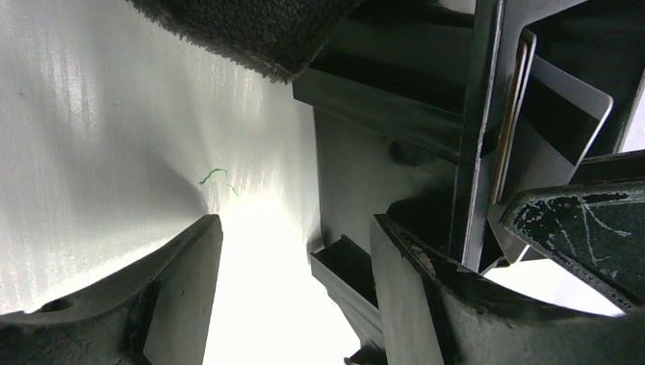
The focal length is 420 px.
> Determine whether the spot at 636,182 is positioned at a distance of less than 70mm from the camera.
No
> What's the range from the camera to the spot at 193,133? Reply in plain English.
About 133mm.
> camera to the spot at 627,156 distance pls
Reply in plain English.
Approximately 121mm.
